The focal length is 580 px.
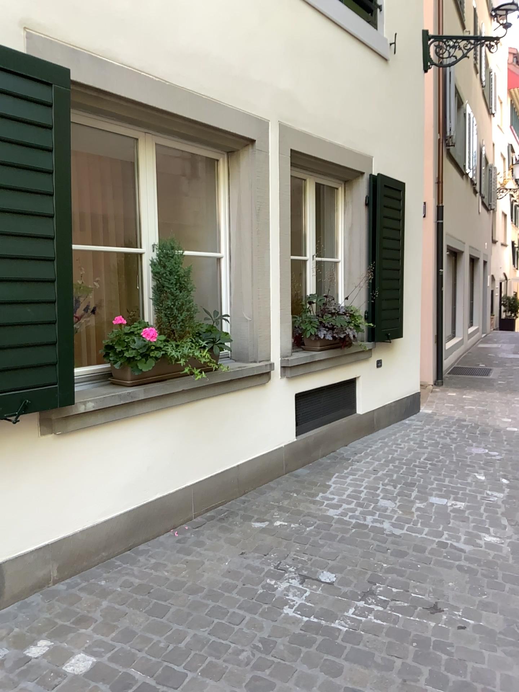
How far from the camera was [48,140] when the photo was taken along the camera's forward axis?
96.9 inches

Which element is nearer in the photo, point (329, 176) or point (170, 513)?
point (170, 513)

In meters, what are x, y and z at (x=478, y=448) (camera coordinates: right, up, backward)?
(1.86, -0.90, -4.93)

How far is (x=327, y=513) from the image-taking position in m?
3.63

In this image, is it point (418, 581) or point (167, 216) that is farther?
point (167, 216)

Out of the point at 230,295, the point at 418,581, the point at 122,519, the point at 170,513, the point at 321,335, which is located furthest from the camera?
the point at 321,335

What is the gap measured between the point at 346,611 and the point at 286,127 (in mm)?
3223

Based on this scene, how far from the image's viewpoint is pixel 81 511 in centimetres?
290

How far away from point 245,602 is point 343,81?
408 cm

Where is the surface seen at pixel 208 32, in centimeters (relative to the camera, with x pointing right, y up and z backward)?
(-31, 186, -345)

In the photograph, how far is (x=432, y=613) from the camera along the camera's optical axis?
8.57 ft

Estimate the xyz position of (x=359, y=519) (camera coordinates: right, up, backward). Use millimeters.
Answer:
(611, -1081, -3566)

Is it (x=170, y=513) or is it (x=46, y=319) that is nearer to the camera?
(x=46, y=319)

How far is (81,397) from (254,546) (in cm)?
124

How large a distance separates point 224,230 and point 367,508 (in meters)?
2.09

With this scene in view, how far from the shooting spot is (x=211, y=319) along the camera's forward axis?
150 inches

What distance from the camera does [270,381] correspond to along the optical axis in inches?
165

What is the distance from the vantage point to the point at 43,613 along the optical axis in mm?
2502

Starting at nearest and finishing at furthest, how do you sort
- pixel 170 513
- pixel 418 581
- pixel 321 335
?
pixel 418 581 → pixel 170 513 → pixel 321 335

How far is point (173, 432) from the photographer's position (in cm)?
341

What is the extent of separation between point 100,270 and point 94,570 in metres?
2.25

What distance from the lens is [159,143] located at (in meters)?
3.51

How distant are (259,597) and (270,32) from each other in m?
3.56
